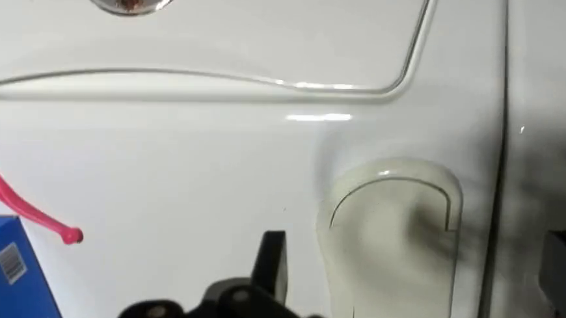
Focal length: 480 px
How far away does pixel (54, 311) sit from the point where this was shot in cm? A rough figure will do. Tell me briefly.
I'd estimate 59 cm.
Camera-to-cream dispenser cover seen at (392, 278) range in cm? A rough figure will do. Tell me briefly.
Maybe 46 cm.
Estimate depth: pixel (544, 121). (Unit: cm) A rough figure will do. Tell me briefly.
Approximately 40 cm.
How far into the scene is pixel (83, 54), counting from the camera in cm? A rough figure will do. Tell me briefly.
Depth: 48 cm.
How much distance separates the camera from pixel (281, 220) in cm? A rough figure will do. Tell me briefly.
About 47 cm from the camera.
